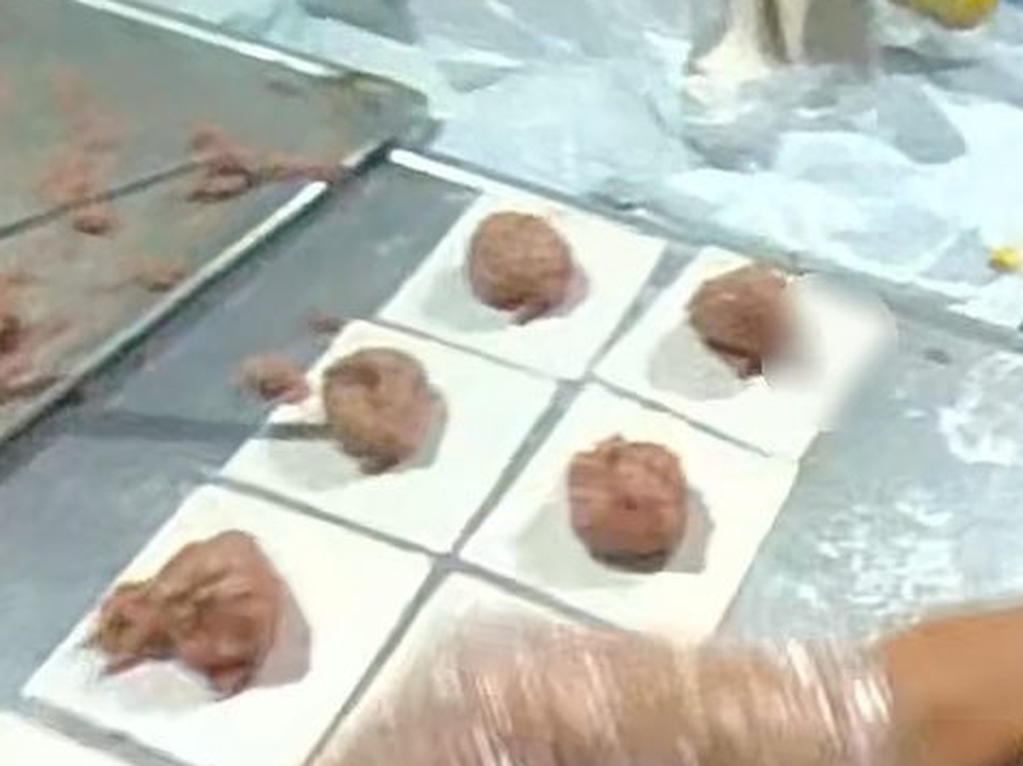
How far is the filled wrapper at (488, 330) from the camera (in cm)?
51.8
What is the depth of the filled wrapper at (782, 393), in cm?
49.5
